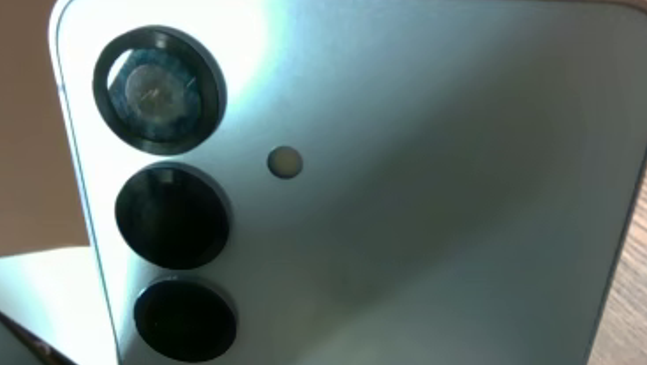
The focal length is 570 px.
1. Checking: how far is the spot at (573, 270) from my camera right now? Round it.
7 cm.
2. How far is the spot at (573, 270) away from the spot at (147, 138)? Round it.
6 cm.
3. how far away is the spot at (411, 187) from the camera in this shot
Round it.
7 cm.
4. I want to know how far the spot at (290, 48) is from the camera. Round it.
6 cm.
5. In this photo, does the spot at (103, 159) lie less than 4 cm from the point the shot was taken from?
No.
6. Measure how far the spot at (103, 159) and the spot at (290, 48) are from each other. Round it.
3 cm.
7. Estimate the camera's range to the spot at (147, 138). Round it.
7 cm.
